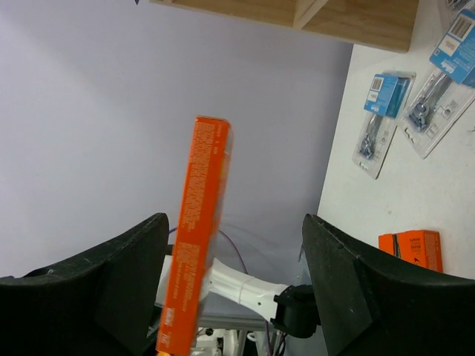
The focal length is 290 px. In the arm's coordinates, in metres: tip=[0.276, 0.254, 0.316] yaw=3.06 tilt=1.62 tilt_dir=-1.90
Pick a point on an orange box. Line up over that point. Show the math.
Orange box: pixel (416, 246)
Where the gripper would land: right of the picture
Error right in the picture ≈ -0.160 m
Error up in the picture ≈ 0.163 m
Picture right, in the arm's axes = (cos(yaw), sin(yaw)) = (cos(3.06), sin(3.06)) = (-0.997, 0.082)
Picture up, in the arm's axes = (-sin(yaw), cos(yaw)) = (-0.082, -0.997)
Move = error right · picture right + error up · picture up = -0.160 · (-0.997, 0.082) + 0.163 · (-0.082, -0.997) = (0.146, -0.176) m
Target = tip + move = (0.276, 0.254) + (0.146, -0.176) = (0.422, 0.078) m
Length of the move = √(0.146² + (-0.176)²) = 0.229 m
Lined up already (within 0.02 m)? 0.229 ≥ 0.02, so no
